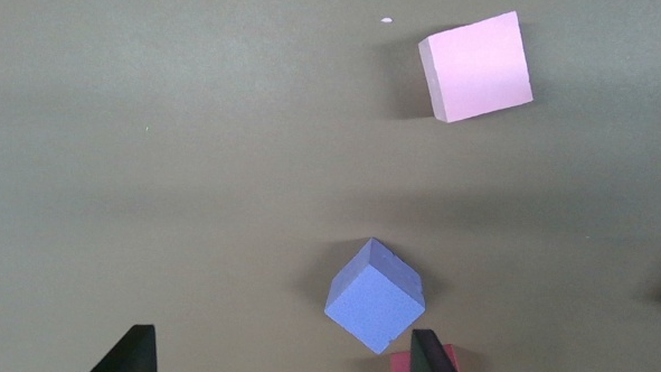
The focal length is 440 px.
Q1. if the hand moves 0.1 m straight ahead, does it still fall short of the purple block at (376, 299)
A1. yes

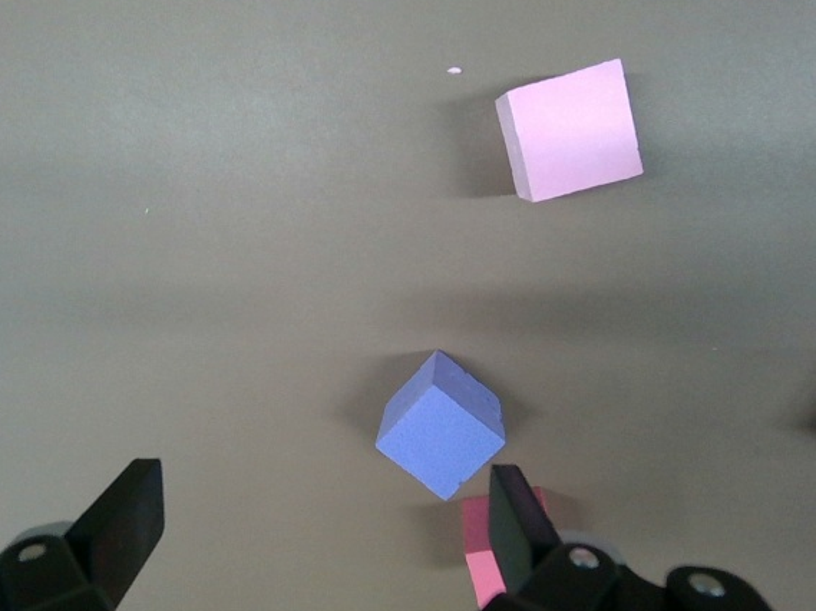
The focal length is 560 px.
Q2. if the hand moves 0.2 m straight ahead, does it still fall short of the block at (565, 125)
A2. no

